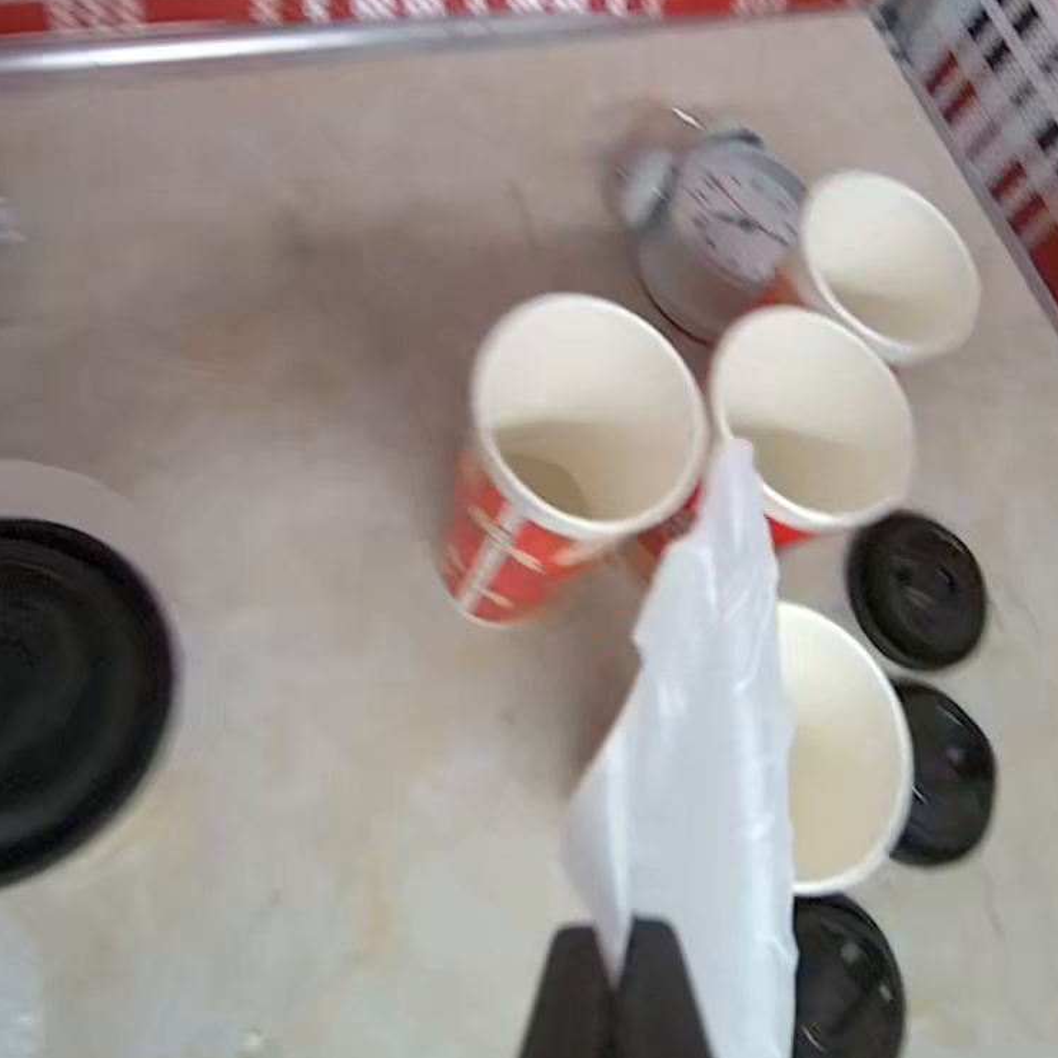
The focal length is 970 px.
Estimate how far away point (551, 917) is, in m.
0.434
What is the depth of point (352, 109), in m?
0.586
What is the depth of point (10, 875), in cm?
23.5
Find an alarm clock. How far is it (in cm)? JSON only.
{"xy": [712, 233], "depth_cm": 57.1}
